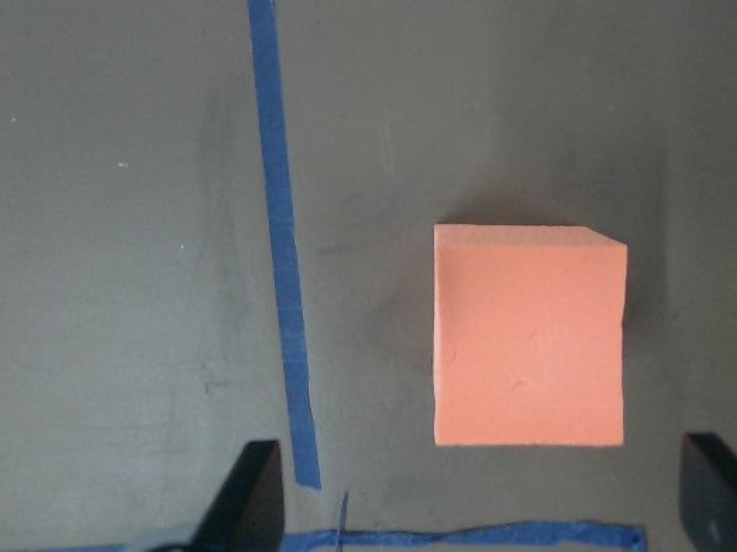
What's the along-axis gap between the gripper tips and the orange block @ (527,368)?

4.1 cm.

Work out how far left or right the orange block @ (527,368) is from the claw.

1.8 cm right.

